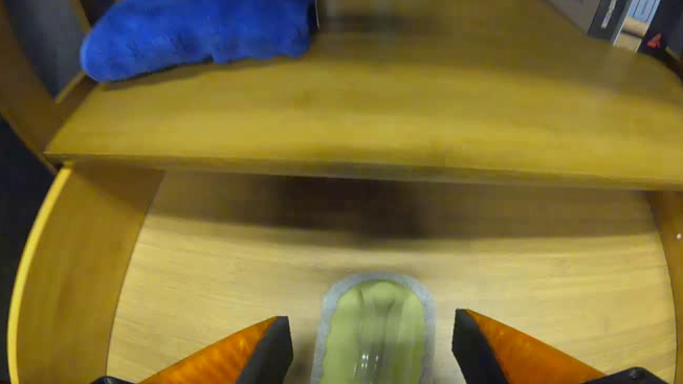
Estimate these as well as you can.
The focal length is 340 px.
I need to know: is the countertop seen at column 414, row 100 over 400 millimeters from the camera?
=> No.
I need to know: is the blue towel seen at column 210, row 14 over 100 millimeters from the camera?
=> Yes.
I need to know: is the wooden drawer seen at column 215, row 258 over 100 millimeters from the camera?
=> Yes.
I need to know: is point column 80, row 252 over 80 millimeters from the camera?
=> Yes.
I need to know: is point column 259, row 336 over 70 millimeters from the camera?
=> Yes.
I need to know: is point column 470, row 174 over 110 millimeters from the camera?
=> Yes.
